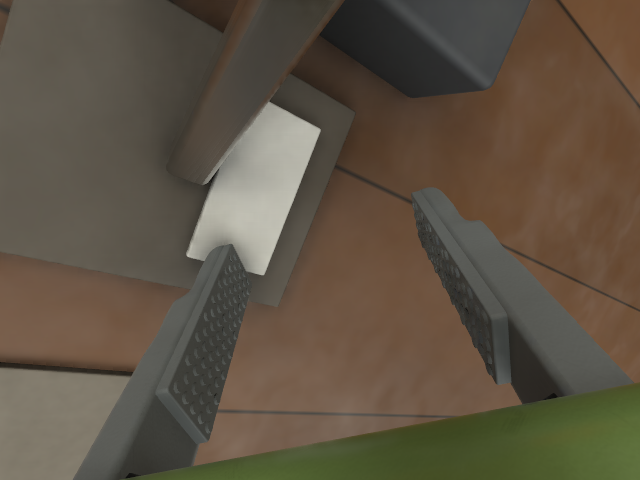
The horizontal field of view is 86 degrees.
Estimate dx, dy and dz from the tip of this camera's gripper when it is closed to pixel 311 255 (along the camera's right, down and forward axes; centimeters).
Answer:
(-0.7, 1.0, 3.1)

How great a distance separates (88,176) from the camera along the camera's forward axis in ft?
0.397

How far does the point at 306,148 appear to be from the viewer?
0.149m

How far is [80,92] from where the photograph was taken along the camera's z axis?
0.114m

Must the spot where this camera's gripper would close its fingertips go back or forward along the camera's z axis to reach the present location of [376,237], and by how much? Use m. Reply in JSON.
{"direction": "forward", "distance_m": 0.046}

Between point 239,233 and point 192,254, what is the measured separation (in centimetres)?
2.1

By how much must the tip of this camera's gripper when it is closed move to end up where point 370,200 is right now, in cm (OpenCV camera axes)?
(2.4, -1.9, 3.8)

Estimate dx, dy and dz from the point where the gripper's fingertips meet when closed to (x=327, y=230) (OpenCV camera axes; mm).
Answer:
(1, -3, 31)

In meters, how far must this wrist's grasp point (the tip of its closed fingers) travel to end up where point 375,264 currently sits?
0.061

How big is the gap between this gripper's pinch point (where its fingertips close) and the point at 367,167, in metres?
0.052

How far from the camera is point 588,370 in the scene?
2.16 inches

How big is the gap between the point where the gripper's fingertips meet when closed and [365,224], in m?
0.047

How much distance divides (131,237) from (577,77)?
0.280 metres

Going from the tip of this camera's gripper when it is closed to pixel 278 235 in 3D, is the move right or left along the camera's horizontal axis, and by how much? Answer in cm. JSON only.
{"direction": "left", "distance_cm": 2.1}

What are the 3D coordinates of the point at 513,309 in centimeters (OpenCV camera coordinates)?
(3.9, 1.4, 6.9)

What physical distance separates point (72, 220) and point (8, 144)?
0.095ft

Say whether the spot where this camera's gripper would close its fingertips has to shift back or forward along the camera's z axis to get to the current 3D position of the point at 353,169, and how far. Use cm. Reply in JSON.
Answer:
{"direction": "forward", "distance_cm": 2.8}

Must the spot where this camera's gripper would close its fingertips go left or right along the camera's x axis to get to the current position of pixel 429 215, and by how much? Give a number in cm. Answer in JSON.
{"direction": "right", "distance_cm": 3.3}

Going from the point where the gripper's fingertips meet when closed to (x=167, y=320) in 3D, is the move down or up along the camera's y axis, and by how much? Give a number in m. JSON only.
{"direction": "down", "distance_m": 0.027}

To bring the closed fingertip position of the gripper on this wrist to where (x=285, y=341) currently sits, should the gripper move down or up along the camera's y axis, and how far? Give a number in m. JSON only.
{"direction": "down", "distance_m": 0.057}
